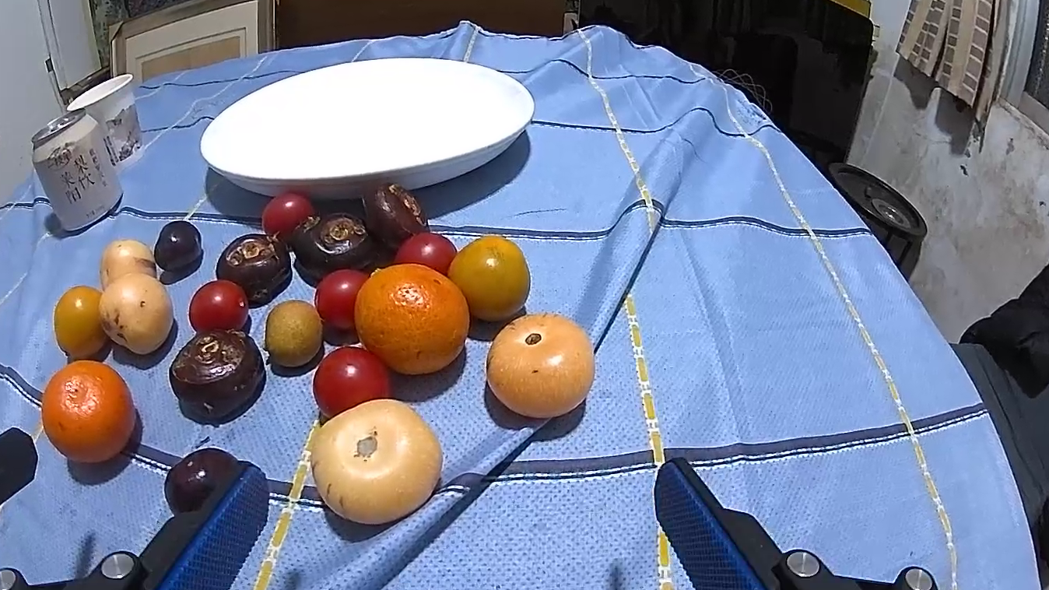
If the pale round fruit at (377, 461) should be pushed toward the peach-coloured fruit at (540, 365), do the fingers go on its right or left side in the camera image?
a: right
b: left
b
If the peach-coloured fruit at (540, 365) were shoved sideways into the pale round fruit at (377, 461), which side of the peach-coloured fruit at (540, 365) would take the hit, right or left, as the camera sees it?
a: right
b: left
b
